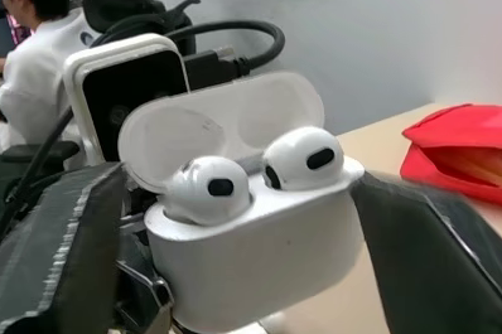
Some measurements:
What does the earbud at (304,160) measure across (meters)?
0.019 m
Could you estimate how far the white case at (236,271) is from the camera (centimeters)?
11.6 cm
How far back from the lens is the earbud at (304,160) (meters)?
0.114 m
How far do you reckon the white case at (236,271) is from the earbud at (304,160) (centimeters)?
3.0 cm
